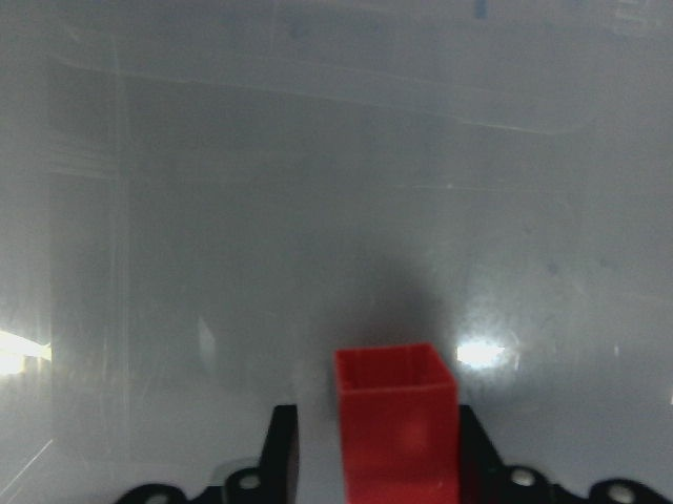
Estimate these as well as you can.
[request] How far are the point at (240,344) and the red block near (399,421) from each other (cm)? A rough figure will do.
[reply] 6 cm
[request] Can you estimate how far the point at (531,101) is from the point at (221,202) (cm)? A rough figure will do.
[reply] 10 cm
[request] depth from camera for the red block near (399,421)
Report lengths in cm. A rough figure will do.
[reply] 13 cm
